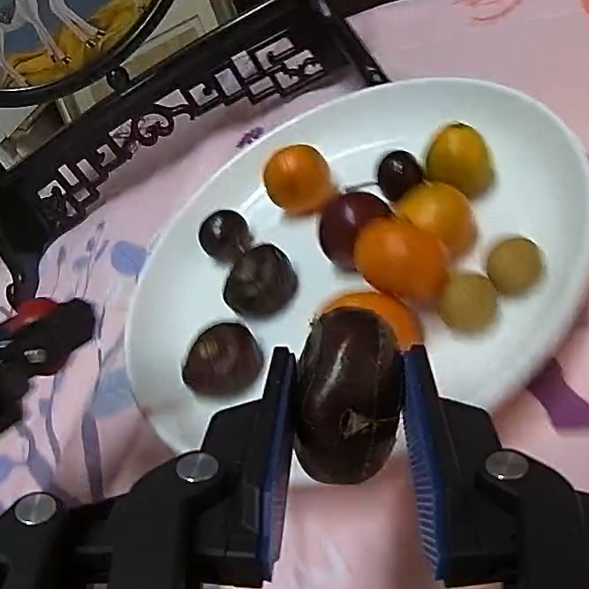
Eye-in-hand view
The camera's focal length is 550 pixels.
To list the orange-yellow fruit at x=298, y=173 ahead of the orange at x=402, y=260 when naming things across the image from one edge to the other, which edge, right or left, do you begin at?
Answer: left
Flicking between left and right images of a stereo camera here, which would appear to jump more: the orange at x=402, y=260 or the orange-yellow fruit at x=298, y=173?
Answer: the orange
If the orange-yellow fruit at x=298, y=173 and the orange at x=402, y=260 traded places, would the orange-yellow fruit at x=298, y=173 end up to the left or right of the orange at x=402, y=260?
Answer: right
